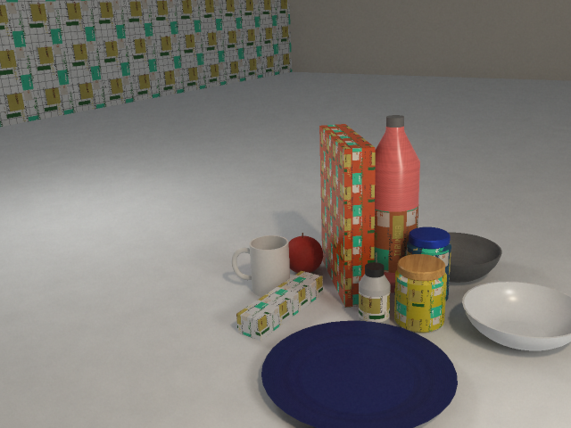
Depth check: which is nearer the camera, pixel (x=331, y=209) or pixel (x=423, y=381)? Pixel (x=423, y=381).
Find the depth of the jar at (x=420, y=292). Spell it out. Ninety centimetres.
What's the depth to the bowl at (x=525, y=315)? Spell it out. Ninety-five centimetres.
